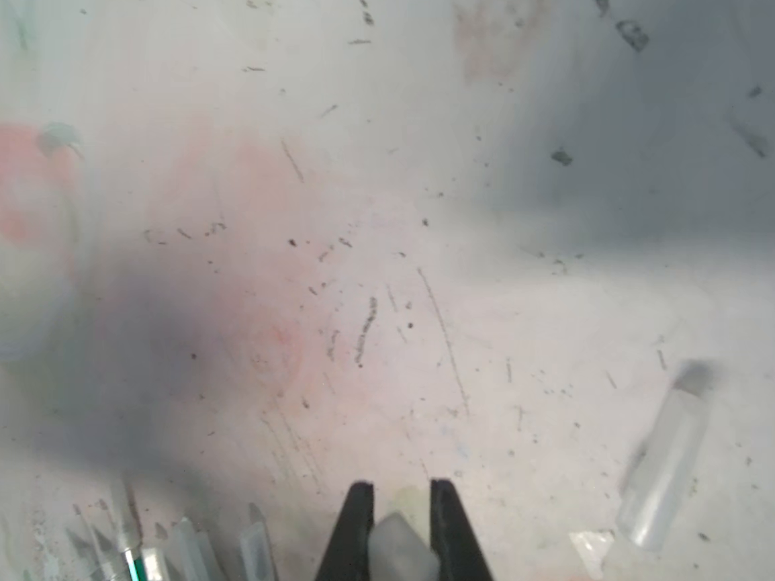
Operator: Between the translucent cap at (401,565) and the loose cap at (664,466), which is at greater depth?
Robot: the loose cap
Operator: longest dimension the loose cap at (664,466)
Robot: 4.9 cm
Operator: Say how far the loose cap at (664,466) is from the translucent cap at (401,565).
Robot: 9.5 cm
